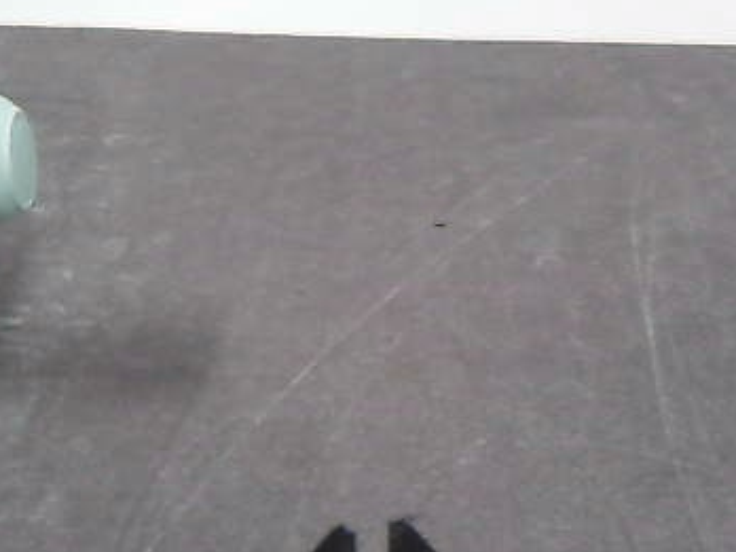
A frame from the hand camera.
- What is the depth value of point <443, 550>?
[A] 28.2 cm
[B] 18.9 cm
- [A] 28.2 cm
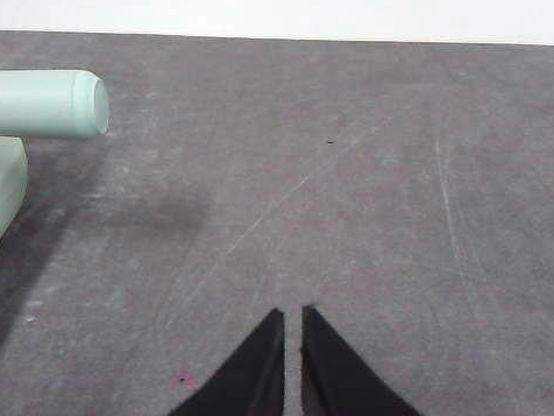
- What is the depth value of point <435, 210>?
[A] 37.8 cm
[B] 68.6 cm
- [A] 37.8 cm
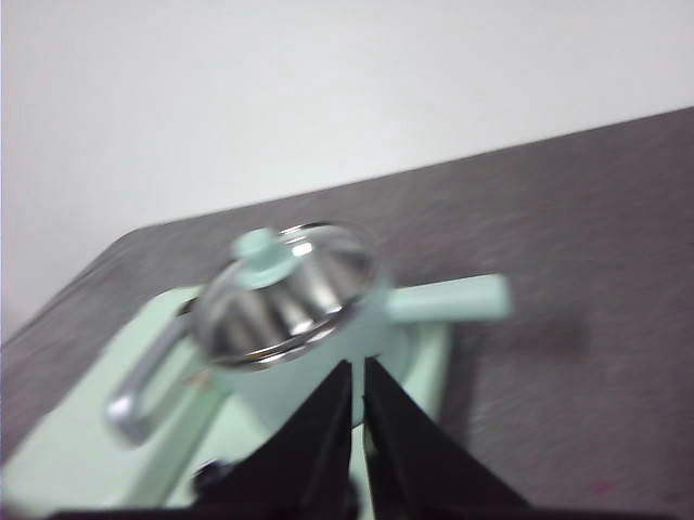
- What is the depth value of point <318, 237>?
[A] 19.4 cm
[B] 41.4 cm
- [B] 41.4 cm
